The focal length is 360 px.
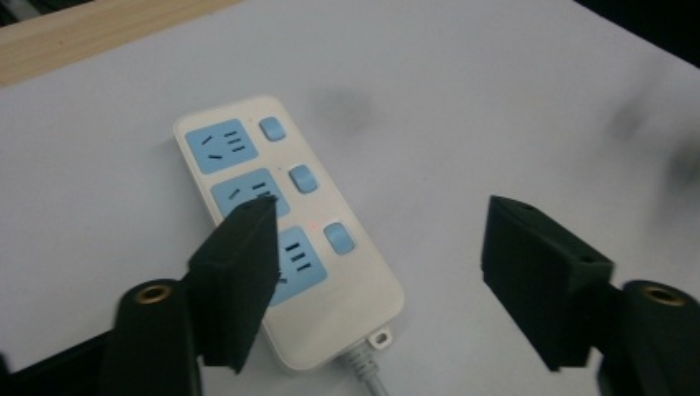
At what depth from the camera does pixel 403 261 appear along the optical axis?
0.228 meters

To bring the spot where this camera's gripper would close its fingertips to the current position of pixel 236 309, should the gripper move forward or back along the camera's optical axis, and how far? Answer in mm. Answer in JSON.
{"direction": "back", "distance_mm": 43}

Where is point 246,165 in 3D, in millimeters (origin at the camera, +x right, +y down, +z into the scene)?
(-61, -19, 210)

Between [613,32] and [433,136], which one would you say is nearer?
[433,136]

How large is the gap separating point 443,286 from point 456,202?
66 mm

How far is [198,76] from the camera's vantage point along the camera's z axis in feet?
0.913

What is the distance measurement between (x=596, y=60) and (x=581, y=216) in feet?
0.744

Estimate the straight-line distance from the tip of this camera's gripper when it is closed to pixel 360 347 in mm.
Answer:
93

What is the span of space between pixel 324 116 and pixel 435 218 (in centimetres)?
11.6

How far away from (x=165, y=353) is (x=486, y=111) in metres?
0.319

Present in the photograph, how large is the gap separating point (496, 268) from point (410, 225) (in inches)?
5.92

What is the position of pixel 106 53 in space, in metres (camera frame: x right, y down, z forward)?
(-0.188, -0.112, 0.274)

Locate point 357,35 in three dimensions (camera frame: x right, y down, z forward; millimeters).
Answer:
(7, -155, 340)

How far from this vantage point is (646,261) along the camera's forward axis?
0.263 m

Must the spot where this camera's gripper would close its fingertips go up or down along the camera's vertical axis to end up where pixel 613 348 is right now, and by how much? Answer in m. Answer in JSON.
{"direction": "down", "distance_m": 0.020}

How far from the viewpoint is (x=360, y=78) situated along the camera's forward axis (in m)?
0.310

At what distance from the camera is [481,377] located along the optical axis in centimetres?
20.0

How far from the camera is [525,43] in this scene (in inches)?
15.17

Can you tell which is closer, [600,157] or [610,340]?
[610,340]

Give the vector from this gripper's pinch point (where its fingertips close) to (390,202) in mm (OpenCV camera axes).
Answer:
(18, -5, 137)

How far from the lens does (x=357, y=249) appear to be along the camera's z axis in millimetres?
196

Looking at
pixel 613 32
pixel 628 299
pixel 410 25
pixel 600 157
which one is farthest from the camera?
pixel 613 32

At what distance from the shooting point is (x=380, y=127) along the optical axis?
11.22 inches

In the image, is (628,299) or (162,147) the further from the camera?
(162,147)

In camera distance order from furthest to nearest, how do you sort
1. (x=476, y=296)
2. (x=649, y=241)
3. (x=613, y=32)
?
1. (x=613, y=32)
2. (x=649, y=241)
3. (x=476, y=296)

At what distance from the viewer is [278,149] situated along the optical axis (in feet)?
0.724

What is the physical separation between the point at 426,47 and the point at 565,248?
32.4cm
